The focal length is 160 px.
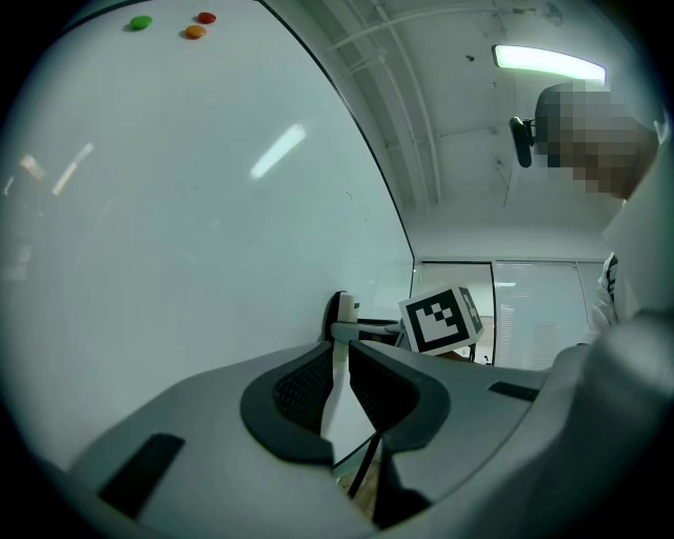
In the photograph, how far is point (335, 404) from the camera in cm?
26.3

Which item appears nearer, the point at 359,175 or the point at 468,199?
the point at 359,175

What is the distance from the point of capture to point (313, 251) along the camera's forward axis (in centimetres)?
23.2

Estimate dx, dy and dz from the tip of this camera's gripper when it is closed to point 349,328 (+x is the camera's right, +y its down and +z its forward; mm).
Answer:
(8, 33, 104)

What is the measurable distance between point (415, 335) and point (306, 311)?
0.144 meters

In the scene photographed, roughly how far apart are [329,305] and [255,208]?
0.180 m

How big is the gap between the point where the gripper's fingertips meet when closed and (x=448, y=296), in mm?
111

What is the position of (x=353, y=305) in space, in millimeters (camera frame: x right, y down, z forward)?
(25, 62, 252)

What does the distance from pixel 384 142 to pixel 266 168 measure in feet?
7.771

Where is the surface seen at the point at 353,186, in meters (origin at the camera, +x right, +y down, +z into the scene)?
(0.034, -0.179, 0.329)

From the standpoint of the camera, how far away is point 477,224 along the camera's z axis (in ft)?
6.053

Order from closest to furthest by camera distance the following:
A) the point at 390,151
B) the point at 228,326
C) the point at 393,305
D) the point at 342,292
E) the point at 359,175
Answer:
the point at 228,326 → the point at 342,292 → the point at 359,175 → the point at 393,305 → the point at 390,151

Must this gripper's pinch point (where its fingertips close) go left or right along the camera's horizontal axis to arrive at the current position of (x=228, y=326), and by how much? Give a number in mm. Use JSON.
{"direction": "left", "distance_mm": 116}

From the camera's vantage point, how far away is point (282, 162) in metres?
0.184

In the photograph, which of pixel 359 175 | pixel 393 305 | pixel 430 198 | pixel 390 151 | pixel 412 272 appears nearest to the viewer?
pixel 359 175

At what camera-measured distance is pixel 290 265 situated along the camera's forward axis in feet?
0.650

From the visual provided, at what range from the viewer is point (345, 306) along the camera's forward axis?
248 mm

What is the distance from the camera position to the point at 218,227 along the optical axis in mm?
129

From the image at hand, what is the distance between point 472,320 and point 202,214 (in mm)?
273

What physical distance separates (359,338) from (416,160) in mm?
2249

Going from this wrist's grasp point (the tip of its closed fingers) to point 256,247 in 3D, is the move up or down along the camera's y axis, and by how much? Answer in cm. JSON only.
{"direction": "up", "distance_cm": 7.5}

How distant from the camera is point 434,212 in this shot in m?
2.258

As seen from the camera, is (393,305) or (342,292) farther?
(393,305)

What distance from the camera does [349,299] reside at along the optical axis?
0.822 feet

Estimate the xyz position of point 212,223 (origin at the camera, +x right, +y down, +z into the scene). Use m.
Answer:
(-0.118, -0.041, 0.124)

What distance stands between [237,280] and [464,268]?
246.4cm

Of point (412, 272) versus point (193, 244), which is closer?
point (193, 244)
